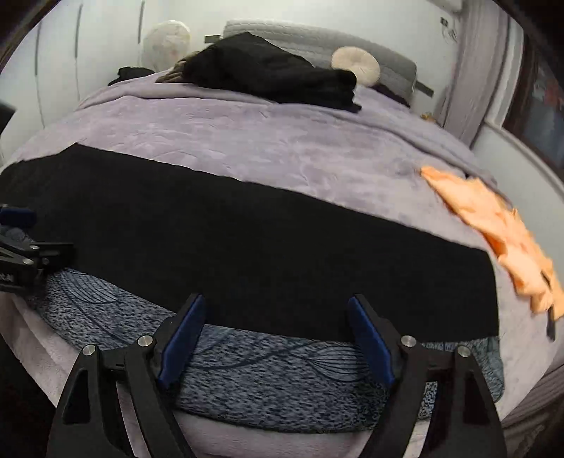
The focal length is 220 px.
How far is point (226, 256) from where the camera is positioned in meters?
0.12

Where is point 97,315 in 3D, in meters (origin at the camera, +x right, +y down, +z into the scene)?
(-0.097, 0.041, 0.082)

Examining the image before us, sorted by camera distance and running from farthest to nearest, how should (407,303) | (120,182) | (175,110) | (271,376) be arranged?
(175,110) → (120,182) → (407,303) → (271,376)

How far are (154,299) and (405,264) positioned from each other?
159 mm

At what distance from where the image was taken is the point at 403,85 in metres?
1.18

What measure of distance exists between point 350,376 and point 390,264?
3.17 inches

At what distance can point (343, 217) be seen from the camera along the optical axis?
15.4 cm

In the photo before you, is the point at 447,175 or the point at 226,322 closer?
the point at 226,322

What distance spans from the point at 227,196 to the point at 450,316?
0.591 feet

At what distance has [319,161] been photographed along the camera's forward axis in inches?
9.15

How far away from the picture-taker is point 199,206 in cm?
14.0

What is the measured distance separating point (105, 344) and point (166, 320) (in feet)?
0.15

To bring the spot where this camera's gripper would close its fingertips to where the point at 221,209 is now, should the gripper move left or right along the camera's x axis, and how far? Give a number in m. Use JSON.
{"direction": "left", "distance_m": 0.037}

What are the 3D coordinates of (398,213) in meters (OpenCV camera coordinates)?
(0.114, -0.025, 0.180)

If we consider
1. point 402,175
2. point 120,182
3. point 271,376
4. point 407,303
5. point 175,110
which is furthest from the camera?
point 175,110

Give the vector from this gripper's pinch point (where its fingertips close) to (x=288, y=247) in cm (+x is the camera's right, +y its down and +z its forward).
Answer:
(0.6, -3.3, 0.1)

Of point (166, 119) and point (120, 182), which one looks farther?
point (166, 119)

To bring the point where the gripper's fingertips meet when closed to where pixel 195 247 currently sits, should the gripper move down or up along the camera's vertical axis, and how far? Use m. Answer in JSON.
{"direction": "up", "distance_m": 0.033}

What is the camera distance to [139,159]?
0.17 metres

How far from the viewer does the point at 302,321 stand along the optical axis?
0.337 ft

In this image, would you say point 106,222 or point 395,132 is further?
point 395,132

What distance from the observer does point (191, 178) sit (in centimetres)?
15.9

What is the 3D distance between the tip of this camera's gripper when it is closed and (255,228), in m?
0.05

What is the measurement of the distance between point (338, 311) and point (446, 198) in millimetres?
257

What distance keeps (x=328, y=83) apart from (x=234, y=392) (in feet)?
1.86

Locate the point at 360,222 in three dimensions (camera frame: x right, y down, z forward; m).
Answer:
(0.063, -0.013, 0.155)

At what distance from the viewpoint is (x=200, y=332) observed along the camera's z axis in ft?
0.29
